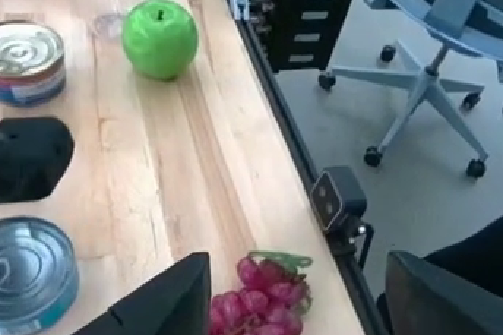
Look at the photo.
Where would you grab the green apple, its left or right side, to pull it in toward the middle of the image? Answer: Right
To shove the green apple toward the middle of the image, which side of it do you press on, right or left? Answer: Left
